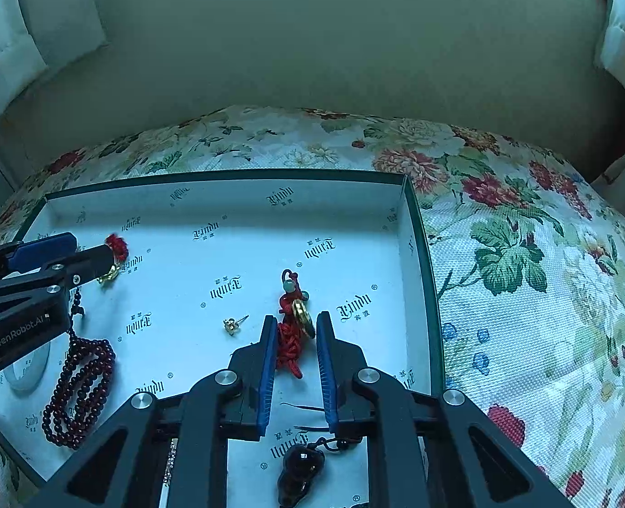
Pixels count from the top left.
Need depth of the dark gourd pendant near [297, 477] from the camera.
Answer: Estimated at 84 millimetres.
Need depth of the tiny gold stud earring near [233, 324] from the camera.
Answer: Estimated at 135 millimetres.
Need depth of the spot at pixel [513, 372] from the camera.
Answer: Estimated at 114 millimetres.
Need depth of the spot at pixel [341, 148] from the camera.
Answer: Estimated at 252 millimetres.
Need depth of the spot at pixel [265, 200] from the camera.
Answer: Estimated at 173 millimetres.
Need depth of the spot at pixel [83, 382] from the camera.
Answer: Estimated at 106 millimetres.
